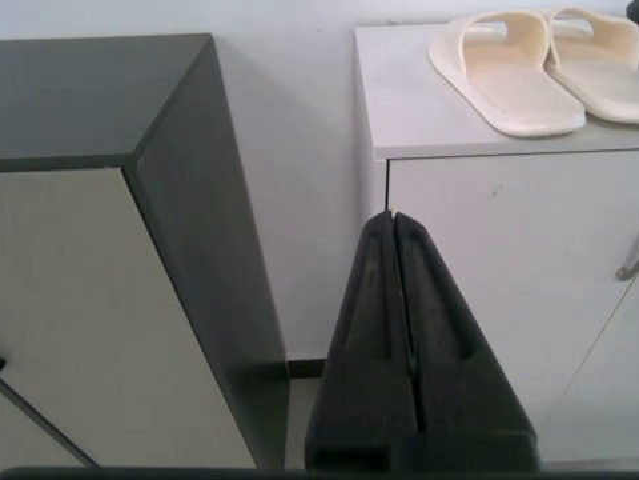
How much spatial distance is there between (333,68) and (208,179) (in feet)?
0.694

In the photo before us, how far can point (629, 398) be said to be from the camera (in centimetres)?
55.8

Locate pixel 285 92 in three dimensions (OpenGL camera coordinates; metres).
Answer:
(-0.042, 0.189, -0.566)

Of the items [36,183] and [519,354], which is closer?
[36,183]

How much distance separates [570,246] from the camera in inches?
14.88

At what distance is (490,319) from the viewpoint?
1.466 feet

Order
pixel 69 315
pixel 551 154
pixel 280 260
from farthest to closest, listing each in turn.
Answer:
pixel 280 260
pixel 69 315
pixel 551 154

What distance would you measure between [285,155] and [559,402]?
50.8 cm

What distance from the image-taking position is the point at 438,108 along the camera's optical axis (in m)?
0.359

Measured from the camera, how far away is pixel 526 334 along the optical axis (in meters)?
0.460

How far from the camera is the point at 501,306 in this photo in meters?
0.432

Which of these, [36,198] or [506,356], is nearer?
[36,198]

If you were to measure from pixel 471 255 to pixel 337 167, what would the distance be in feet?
0.958

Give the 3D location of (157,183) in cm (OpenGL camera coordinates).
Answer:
(-12.8, 4.5, -36.0)

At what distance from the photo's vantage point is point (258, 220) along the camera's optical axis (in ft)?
2.297

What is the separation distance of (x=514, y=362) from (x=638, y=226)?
8.46 inches

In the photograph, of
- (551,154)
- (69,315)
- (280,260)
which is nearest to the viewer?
(551,154)

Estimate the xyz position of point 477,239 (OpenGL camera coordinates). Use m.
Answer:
(0.141, 0.001, -0.378)

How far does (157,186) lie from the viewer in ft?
1.180

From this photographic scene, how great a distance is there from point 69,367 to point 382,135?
0.431 meters

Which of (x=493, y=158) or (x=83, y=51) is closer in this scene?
(x=493, y=158)

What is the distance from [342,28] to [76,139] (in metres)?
0.323

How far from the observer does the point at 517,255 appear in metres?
0.387
